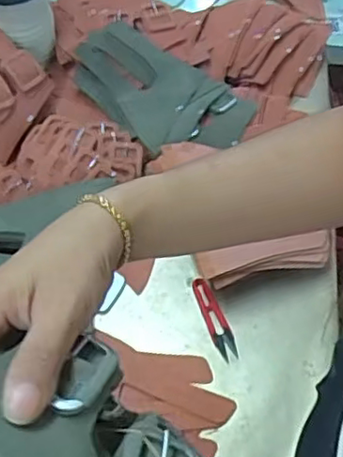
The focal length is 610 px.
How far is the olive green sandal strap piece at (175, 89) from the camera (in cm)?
87.2
